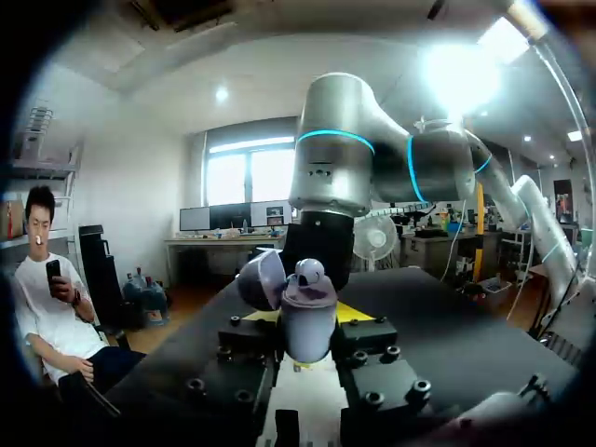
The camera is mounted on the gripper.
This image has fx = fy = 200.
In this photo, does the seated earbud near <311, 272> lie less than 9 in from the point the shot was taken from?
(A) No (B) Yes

B

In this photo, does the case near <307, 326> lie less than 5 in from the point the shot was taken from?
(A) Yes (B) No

A

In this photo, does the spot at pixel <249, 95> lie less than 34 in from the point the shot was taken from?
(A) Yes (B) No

B

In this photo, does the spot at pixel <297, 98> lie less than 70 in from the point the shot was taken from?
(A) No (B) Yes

A

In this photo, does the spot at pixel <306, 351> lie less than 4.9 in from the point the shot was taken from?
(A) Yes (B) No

A

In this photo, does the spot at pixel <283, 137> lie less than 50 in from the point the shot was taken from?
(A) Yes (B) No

B

